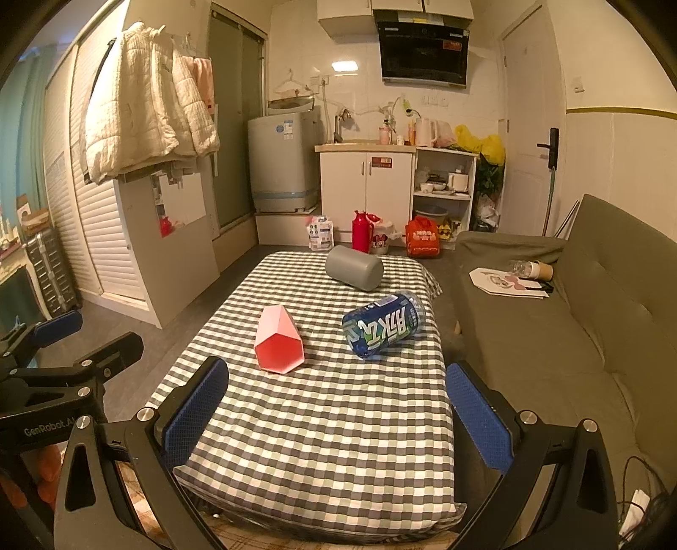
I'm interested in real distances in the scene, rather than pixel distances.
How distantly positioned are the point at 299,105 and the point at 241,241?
52.23 inches

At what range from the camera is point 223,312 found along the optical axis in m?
0.46

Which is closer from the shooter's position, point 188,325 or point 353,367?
point 353,367

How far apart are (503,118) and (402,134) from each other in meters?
0.96

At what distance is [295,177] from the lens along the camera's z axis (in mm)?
1852

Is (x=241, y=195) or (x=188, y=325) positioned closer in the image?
(x=188, y=325)

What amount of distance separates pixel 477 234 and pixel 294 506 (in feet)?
3.80

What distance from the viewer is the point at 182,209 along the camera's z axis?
4.117ft

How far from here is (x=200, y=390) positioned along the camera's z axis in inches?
3.19

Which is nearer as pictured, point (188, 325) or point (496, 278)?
point (496, 278)

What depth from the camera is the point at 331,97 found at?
190.6 cm

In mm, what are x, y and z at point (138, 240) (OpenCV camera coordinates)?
(-958, -206, 965)

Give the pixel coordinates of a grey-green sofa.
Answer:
(571, 339)

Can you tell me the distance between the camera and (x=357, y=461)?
226 millimetres

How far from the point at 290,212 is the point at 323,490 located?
6.610ft

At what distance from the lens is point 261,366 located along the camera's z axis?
1.067 feet

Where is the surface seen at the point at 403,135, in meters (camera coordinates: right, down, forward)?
(0.549, -1.249, 1.895)

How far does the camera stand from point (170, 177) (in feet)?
3.63
